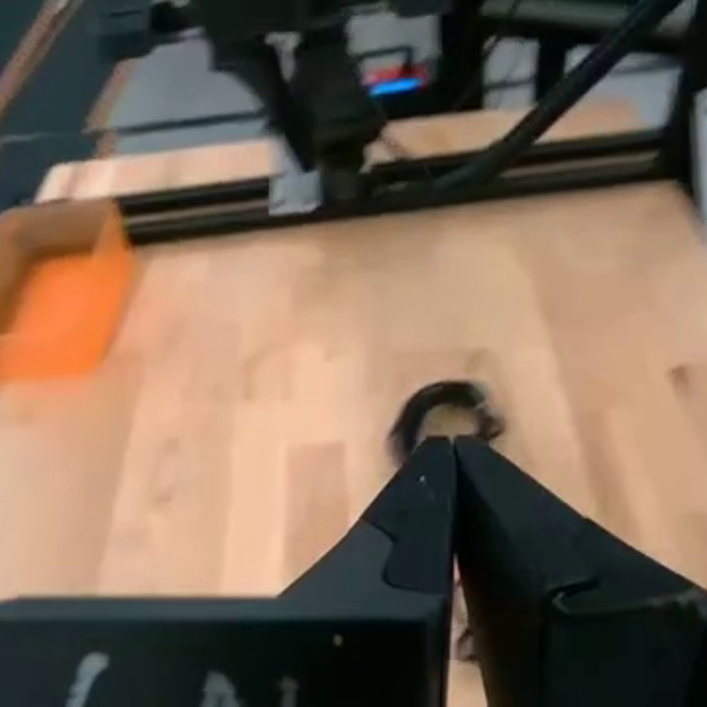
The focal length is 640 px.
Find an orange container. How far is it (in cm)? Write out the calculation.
Pixel: (34, 311)
Endpoints: (1, 378), (90, 200)
Size in pixels = sqrt((90 - 1)**2 + (378 - 200)**2) = 199 px
True size ~ 20.0 cm
Depth = focal length * true size / size in pixels = 640 * 20.0 / 199 = 64.3 cm
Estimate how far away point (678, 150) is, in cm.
67.5
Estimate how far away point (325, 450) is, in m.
0.524
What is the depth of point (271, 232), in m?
0.701
